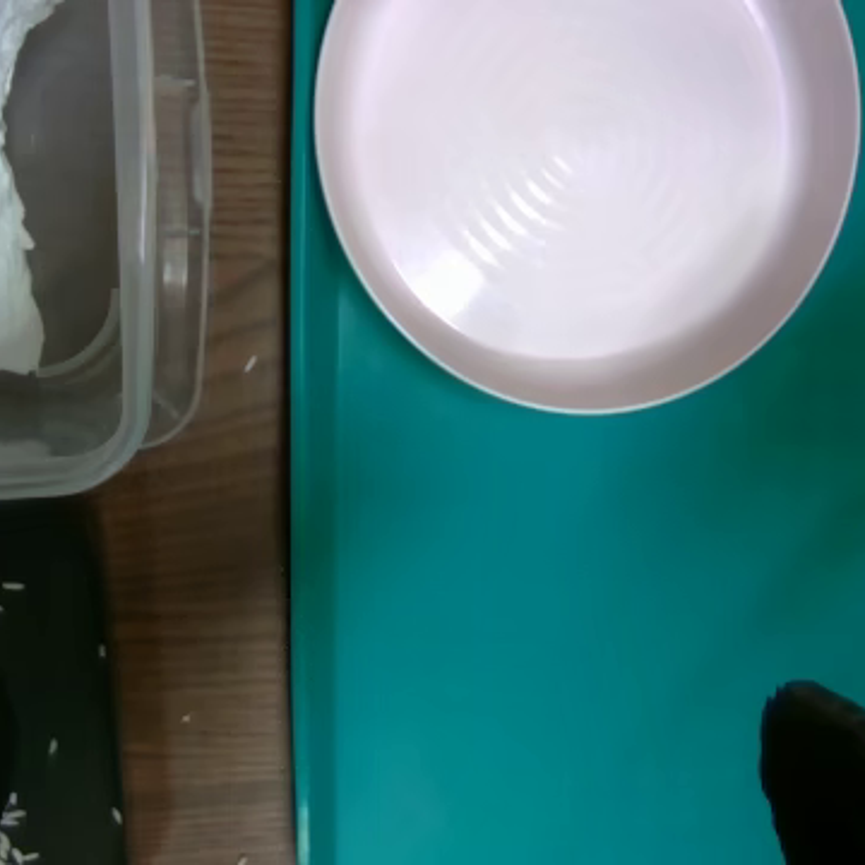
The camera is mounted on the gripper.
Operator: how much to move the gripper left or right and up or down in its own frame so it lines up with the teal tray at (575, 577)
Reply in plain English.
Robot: The in-plane displacement from the gripper axis to the teal tray at (575, 577) amounts to 7.0 cm to the right and 10.8 cm down.
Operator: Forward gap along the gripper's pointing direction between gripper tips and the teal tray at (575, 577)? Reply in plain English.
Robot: The approach depth from the fingertips to the teal tray is about 17.4 cm.
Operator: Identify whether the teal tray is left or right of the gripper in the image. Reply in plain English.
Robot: Relative to the gripper, the teal tray is on the right.
